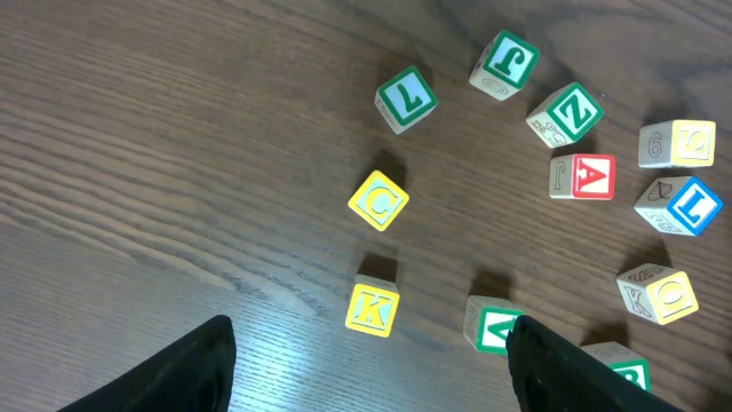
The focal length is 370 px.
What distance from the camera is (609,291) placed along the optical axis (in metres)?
0.280

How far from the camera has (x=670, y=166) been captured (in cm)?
25.5

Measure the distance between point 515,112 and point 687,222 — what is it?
0.450 ft

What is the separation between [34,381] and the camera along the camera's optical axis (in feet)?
0.867

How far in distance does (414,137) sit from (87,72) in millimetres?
239

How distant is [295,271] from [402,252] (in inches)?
3.10

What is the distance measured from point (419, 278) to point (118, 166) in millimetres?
232

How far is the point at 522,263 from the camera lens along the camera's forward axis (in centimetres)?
27.7

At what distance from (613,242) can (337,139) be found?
22.2 centimetres

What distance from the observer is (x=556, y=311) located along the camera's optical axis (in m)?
0.279

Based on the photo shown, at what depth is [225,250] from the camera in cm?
26.8

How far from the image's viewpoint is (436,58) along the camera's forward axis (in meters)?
0.272

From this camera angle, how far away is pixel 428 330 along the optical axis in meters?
0.275

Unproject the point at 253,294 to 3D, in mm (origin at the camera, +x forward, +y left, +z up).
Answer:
(269, 84, -64)

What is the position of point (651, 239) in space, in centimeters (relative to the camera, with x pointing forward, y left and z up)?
(28.1, -21.5, -2.5)

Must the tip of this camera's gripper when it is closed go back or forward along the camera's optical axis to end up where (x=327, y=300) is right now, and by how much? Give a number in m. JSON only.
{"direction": "forward", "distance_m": 0.176}

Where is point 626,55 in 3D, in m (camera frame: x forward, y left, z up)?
(0.277, -0.194, 0.114)

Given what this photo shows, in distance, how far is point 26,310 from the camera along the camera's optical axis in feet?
0.863

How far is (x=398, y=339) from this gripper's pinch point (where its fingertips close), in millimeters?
192

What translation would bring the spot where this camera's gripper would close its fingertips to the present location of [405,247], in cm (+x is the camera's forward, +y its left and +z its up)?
(17.8, -2.7, 0.3)

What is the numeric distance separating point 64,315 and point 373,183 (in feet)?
0.793

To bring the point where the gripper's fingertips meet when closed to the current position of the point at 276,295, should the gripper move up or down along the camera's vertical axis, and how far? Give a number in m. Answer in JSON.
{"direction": "down", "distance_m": 0.031}
